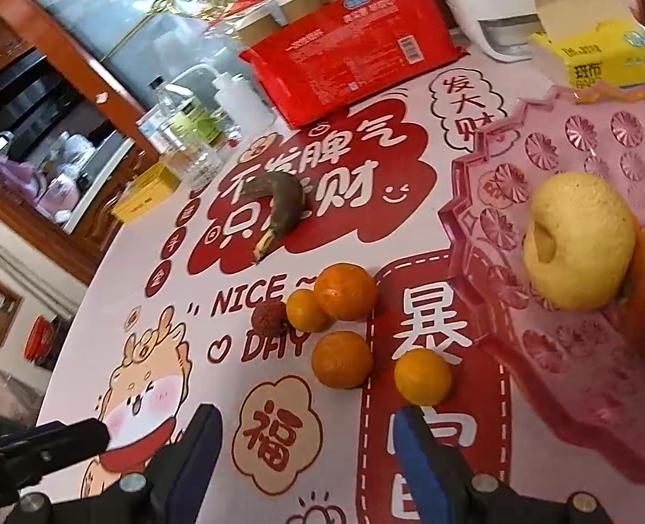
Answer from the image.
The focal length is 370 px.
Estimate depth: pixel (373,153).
40 centimetres

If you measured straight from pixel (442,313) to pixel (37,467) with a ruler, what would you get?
25 centimetres

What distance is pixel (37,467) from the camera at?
10 centimetres

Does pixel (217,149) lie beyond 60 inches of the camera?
no

